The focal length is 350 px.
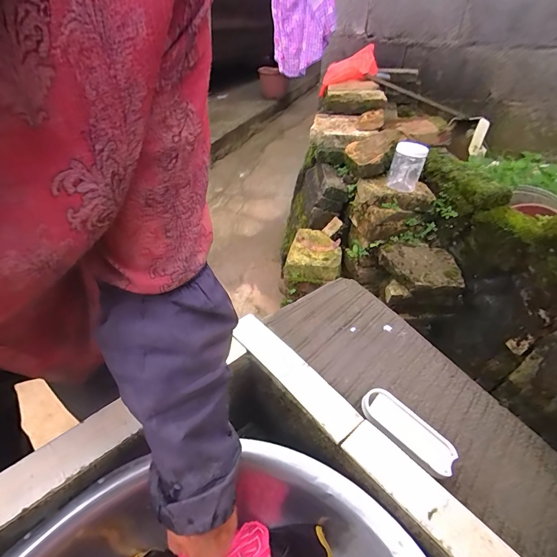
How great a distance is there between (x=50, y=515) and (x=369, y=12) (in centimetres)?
221.3

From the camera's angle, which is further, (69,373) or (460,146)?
(460,146)

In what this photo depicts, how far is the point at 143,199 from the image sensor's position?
0.23 meters

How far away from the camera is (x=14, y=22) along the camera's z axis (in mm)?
140

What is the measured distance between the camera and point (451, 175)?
3.570 feet

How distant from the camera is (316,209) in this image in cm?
121.0

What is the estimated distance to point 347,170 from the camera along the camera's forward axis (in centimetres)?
121.8

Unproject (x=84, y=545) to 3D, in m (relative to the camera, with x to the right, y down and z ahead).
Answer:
(-0.253, 0.348, 0.461)

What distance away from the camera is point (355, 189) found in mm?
1156

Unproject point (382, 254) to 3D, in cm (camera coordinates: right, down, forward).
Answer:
(31.0, -7.1, 105.3)

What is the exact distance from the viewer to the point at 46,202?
0.19m

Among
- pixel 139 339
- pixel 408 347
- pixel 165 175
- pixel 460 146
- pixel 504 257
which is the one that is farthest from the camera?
pixel 460 146

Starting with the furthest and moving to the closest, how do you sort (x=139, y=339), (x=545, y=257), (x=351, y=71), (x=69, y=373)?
1. (x=351, y=71)
2. (x=545, y=257)
3. (x=69, y=373)
4. (x=139, y=339)

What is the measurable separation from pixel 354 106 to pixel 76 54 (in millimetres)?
1406

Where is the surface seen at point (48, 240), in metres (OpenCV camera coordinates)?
(-0.127, -0.021, 0.196)

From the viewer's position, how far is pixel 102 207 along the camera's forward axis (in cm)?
19.9

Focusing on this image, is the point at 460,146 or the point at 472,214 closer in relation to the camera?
the point at 472,214

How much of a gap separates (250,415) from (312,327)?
0.18m

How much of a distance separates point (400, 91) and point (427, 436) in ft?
5.83

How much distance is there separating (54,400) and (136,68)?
1270 millimetres

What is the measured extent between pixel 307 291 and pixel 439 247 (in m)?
0.43

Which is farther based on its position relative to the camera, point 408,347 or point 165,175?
point 408,347

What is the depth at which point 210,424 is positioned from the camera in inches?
13.63
